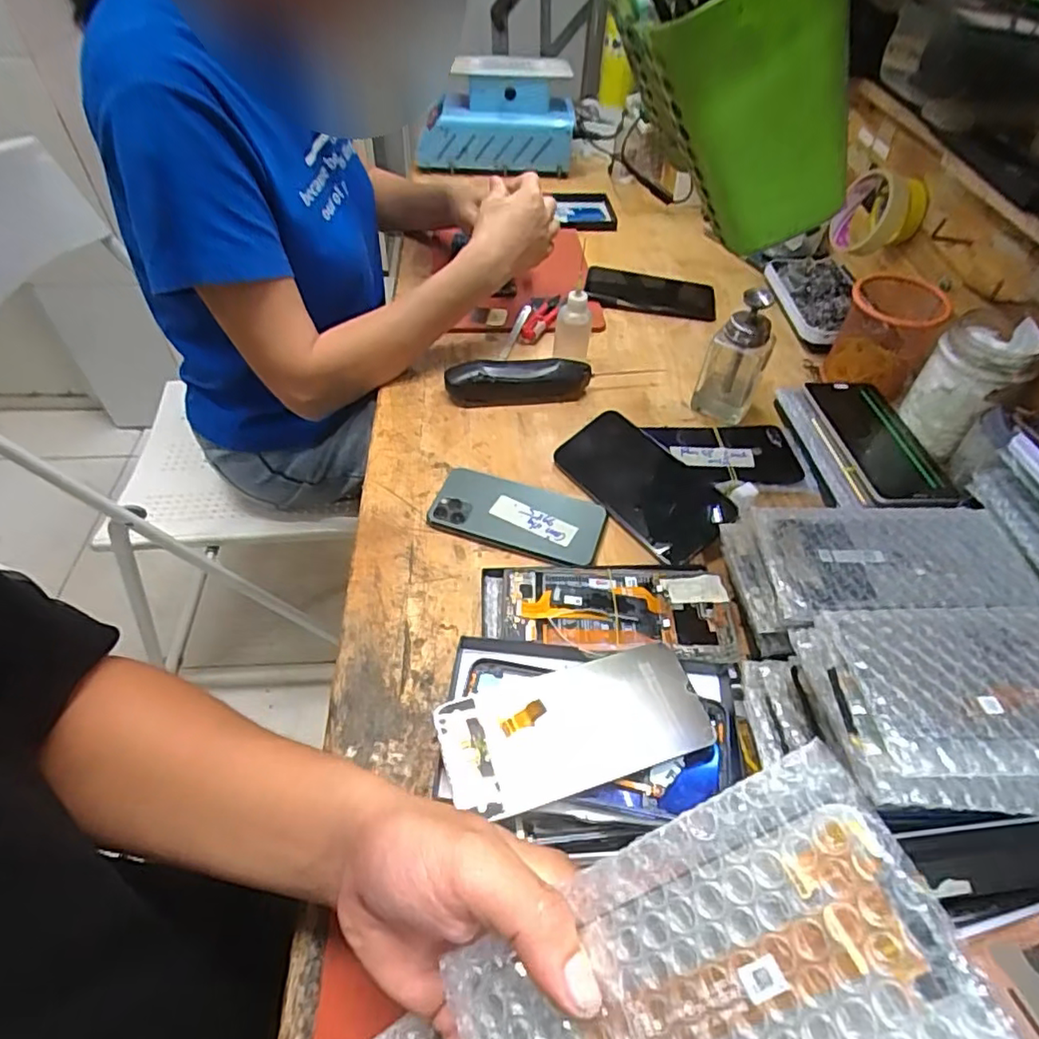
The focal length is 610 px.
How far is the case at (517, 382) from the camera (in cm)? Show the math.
Edge pixels: (444, 383), (590, 379)
Real span across the view ≈ 14.9 cm
Apparent span = √((590 - 444)² + (383 - 379)²) = 146 px
Depth = focal length · real span / apparent span = 610 · 14.9 / 146 = 62.3 cm
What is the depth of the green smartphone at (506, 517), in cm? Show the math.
Edge pixels: (435, 497), (602, 538)
Real span across the view ≈ 14.5 cm
Apparent span = √((602 - 435)² + (538 - 497)²) = 172 px
Depth = focal length · real span / apparent span = 610 · 14.5 / 172 = 51.4 cm
